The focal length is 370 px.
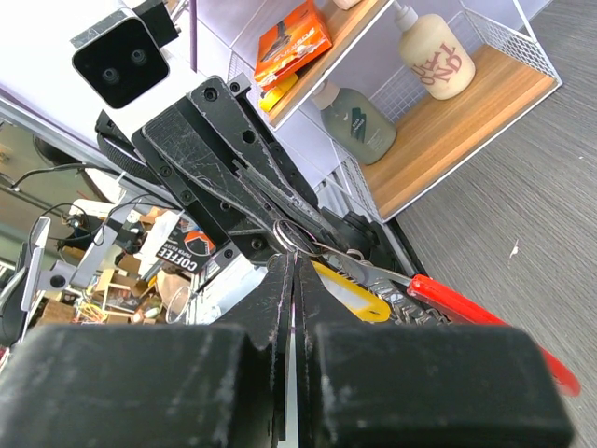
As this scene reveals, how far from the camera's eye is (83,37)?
17.5cm

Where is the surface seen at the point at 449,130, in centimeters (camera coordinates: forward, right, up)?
(55.9, 22.9, 14.4)

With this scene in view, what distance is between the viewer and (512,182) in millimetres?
450

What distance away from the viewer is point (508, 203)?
441mm

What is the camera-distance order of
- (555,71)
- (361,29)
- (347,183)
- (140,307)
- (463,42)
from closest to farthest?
(361,29), (555,71), (463,42), (347,183), (140,307)

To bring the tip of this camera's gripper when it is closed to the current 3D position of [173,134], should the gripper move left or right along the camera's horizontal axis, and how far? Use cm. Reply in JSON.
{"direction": "left", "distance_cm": 6.3}

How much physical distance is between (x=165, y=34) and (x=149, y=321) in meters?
3.233

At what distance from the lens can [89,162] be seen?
2.123ft

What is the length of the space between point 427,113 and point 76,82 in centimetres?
57.2

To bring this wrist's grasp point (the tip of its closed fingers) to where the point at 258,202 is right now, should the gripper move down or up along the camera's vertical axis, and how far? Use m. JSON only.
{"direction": "up", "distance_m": 0.029}

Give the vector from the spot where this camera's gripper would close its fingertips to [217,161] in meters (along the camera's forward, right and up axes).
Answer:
(0.041, -0.040, 0.051)

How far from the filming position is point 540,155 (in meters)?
0.440

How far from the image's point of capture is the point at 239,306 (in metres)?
0.092

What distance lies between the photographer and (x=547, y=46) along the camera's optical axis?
1.685 feet

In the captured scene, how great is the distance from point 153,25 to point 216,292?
763 mm

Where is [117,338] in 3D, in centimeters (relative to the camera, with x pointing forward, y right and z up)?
(3.4, -1.7, -1.1)

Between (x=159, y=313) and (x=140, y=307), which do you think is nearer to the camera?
(x=159, y=313)

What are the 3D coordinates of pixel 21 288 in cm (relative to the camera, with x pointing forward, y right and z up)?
(47.1, -36.2, -8.5)

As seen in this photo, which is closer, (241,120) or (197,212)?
(241,120)

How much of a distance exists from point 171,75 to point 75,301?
3.975 m

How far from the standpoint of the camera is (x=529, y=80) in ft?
1.606

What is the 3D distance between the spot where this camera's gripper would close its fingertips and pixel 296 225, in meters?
0.036

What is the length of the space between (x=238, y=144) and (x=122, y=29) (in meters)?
0.078

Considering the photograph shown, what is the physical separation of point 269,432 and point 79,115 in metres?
0.679

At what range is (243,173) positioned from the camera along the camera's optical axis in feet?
0.624

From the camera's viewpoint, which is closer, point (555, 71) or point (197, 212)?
point (197, 212)

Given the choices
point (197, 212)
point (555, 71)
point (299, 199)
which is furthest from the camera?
point (555, 71)
